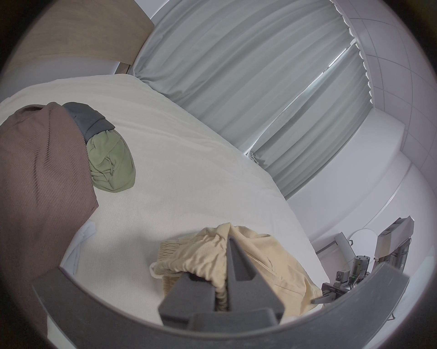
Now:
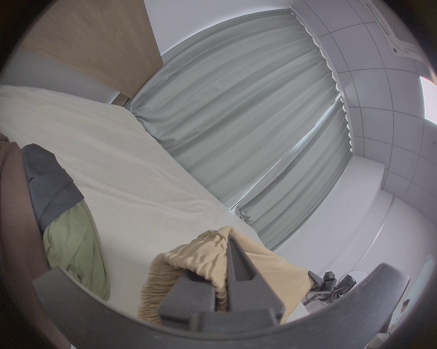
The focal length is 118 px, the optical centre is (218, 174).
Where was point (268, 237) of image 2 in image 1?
[283, 182]
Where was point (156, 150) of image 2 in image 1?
[166, 103]
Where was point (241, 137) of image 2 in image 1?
[247, 79]
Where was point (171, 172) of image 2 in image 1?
[182, 118]
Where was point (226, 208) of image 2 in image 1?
[240, 152]
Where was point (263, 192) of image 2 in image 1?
[276, 135]
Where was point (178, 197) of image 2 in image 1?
[191, 135]
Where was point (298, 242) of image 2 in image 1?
[313, 189]
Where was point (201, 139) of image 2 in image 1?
[208, 87]
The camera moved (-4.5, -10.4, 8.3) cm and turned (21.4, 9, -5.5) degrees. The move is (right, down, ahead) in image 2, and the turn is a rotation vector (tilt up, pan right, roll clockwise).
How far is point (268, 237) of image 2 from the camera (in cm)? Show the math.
Same point in image 1: (283, 182)
Lens distortion: too large to triangulate
Depth by eye ≈ 159.4 cm
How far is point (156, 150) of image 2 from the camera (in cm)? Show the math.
Same point in image 1: (166, 103)
Lens distortion: too large to triangulate
Depth by eye ≈ 74.1 cm
